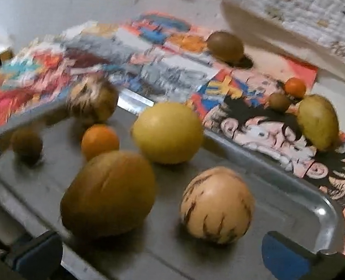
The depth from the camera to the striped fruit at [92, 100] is 28 centimeters.
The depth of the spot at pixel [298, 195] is 27 centimeters.
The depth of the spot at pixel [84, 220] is 18 centimeters.
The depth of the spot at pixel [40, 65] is 39 centimeters.
